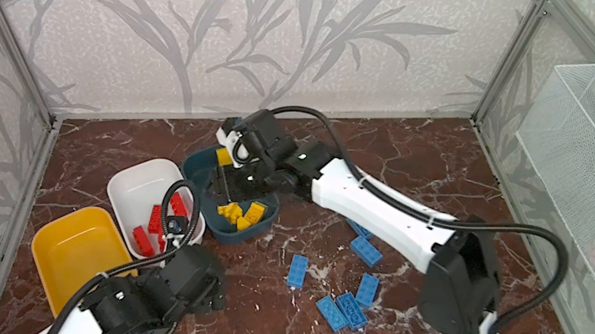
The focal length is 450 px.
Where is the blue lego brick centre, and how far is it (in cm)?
(300, 263), 94.0 cm
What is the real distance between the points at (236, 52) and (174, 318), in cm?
72.1
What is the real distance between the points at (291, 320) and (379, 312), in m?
0.173
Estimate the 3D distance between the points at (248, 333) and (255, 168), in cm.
34.4
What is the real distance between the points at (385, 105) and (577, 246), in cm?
59.8
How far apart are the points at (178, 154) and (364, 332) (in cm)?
59.8
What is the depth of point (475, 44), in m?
1.107
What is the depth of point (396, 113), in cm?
127.5
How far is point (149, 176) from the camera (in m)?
1.050
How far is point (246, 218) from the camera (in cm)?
99.2
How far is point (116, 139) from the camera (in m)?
1.190
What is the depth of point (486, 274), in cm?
53.2
